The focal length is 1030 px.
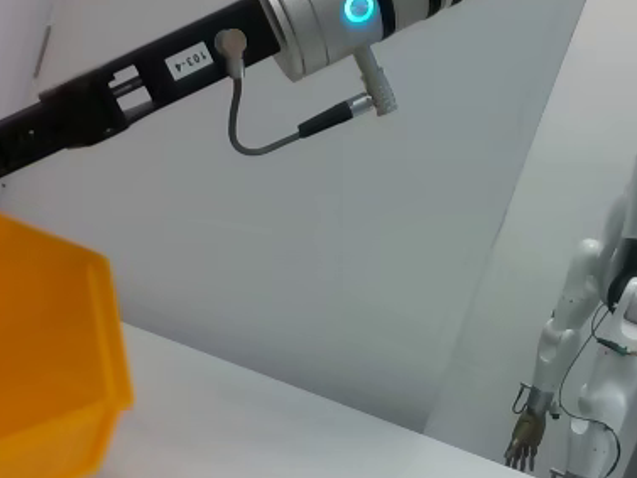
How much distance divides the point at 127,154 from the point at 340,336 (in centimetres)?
22.9

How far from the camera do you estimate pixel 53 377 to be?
486mm

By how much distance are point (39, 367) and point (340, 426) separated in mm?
311

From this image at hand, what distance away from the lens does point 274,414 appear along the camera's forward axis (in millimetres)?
729

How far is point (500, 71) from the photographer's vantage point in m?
0.801

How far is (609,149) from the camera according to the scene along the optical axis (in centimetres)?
260.2

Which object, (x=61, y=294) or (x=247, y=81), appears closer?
(x=61, y=294)

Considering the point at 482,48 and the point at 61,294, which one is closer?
the point at 61,294

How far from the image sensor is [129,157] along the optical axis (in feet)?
2.799

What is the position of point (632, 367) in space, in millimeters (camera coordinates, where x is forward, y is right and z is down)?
(1901, 589, 241)

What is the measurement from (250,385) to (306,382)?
0.080 m

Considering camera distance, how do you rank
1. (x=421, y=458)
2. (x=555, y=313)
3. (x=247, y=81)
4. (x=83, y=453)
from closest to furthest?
(x=83, y=453) → (x=421, y=458) → (x=247, y=81) → (x=555, y=313)

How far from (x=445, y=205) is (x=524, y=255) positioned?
1907 mm

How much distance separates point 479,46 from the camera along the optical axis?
80.2cm

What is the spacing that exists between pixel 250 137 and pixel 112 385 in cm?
38.6

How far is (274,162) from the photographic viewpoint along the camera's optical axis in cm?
83.3

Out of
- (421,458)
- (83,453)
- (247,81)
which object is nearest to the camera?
(83,453)

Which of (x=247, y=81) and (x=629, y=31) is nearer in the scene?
(x=247, y=81)

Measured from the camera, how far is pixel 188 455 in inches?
23.90

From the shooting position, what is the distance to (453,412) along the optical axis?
273.9 centimetres

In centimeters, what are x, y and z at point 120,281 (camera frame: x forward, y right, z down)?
(86.0, -16.3, 3.5)

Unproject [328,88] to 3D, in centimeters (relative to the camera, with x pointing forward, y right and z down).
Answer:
(82.2, 0.8, -11.9)

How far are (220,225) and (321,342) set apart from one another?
12.6 centimetres
